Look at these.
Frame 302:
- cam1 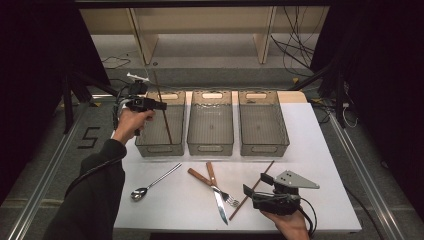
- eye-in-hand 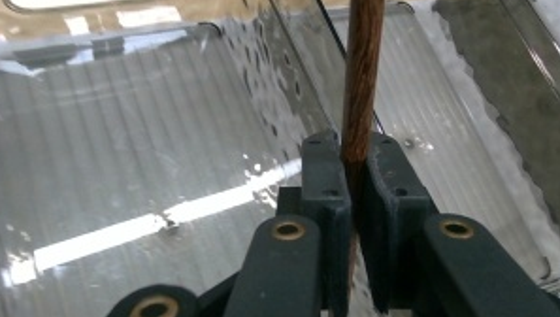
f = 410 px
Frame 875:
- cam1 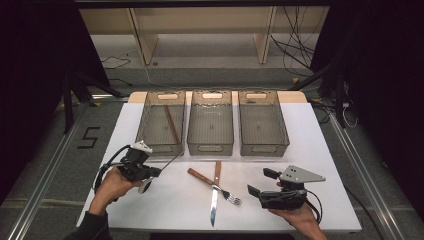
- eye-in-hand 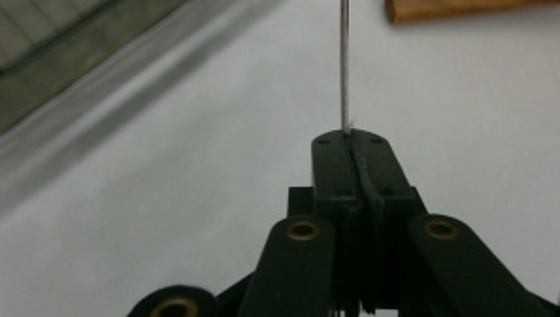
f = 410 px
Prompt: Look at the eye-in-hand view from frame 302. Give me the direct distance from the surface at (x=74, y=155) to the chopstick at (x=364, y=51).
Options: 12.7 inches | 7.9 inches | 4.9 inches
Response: 7.9 inches

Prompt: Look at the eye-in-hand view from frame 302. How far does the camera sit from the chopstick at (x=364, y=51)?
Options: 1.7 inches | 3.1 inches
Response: 3.1 inches

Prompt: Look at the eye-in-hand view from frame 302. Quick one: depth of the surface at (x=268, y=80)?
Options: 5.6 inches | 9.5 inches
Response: 9.5 inches

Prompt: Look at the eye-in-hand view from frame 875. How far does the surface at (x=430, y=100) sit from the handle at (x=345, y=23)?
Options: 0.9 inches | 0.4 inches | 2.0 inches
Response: 2.0 inches

